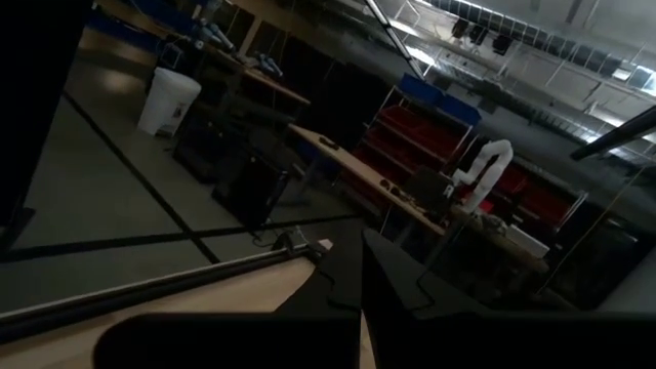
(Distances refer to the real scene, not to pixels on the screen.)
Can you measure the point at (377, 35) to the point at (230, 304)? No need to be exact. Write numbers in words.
four hundred seventy-five centimetres
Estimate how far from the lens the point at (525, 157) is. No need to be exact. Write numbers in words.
four hundred twenty-one centimetres
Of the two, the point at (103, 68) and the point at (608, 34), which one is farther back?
the point at (103, 68)
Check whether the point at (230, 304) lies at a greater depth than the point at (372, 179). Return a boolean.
false
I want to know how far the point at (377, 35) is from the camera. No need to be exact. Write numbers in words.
four hundred sixty-three centimetres
